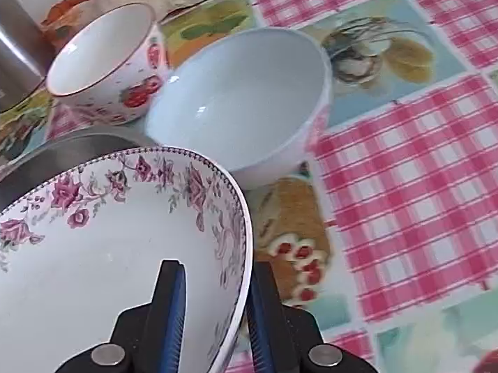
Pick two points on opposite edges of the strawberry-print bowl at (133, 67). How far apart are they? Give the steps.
Real size ≈ 11.0 cm
Opposite edges: (79, 115), (152, 9)
Size in pixels = √((152 - 79)² + (115 - 9)²) = 129 px
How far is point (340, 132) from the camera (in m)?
0.26
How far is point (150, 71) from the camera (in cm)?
33.6
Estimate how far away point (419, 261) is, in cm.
18.8
